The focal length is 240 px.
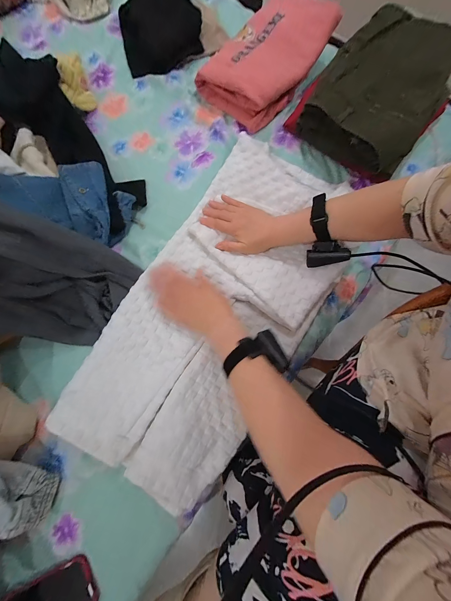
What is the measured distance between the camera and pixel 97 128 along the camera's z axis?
0.574 meters

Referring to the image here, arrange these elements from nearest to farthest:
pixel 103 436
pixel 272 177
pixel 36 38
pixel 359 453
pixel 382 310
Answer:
pixel 359 453
pixel 103 436
pixel 272 177
pixel 36 38
pixel 382 310

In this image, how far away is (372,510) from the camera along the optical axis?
173 mm

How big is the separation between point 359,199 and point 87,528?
27.20 inches

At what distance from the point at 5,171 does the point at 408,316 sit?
0.749 metres

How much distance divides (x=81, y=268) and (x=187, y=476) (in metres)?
0.402

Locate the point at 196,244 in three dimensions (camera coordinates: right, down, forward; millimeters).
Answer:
(-61, -117, 488)

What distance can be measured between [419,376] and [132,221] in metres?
0.572

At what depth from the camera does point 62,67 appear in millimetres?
521

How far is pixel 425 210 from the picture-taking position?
284 millimetres

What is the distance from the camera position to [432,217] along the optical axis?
28.0cm

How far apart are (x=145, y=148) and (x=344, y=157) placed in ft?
1.519

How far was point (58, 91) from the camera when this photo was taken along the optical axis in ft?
1.694

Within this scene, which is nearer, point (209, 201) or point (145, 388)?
point (145, 388)

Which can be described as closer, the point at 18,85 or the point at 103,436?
the point at 103,436

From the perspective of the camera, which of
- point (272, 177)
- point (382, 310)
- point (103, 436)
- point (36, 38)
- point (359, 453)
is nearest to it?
point (359, 453)

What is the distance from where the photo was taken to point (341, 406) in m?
0.399

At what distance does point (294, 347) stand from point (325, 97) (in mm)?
507

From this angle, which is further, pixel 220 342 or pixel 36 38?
pixel 36 38

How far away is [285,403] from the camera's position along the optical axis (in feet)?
0.938

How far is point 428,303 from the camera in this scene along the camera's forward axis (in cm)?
40.2

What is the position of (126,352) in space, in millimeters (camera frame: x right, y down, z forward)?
(-180, 95, 427)

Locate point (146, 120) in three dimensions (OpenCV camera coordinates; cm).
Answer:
(-19.7, -45.0, 58.7)
